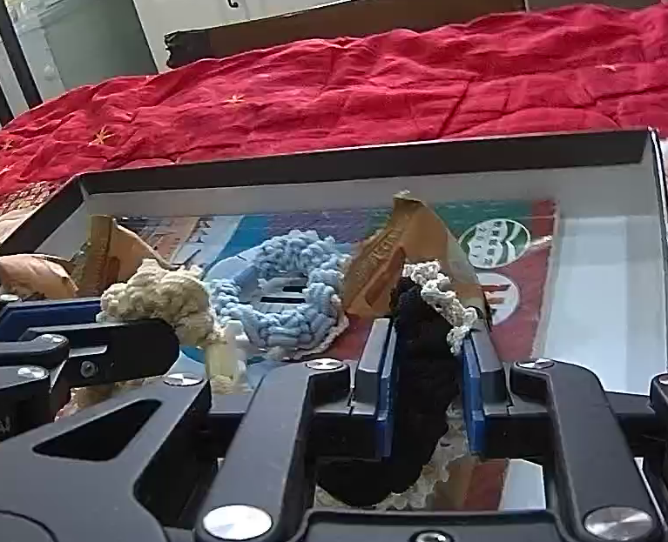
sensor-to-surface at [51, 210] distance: 14 inches
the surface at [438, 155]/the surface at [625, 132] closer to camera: the surface at [625, 132]
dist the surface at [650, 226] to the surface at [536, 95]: 6 inches
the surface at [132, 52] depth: 88 inches
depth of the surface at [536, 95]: 15 inches
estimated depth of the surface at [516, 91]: 15 inches
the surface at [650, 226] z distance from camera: 9 inches
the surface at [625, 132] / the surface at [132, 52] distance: 91 inches
